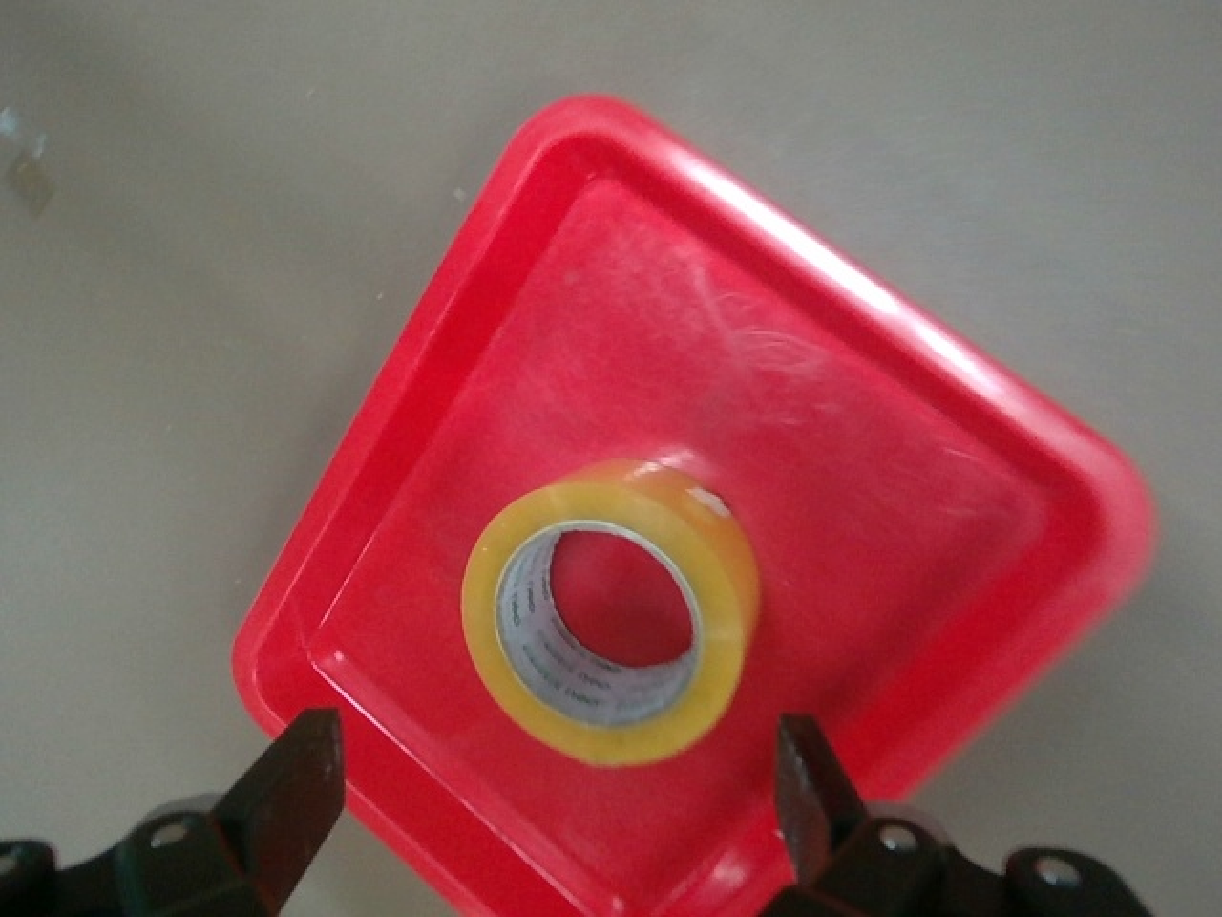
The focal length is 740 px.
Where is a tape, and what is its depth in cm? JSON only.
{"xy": [613, 715], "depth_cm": 29.0}
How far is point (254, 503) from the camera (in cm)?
37.9
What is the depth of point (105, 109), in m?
0.364
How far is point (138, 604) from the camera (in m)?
0.418
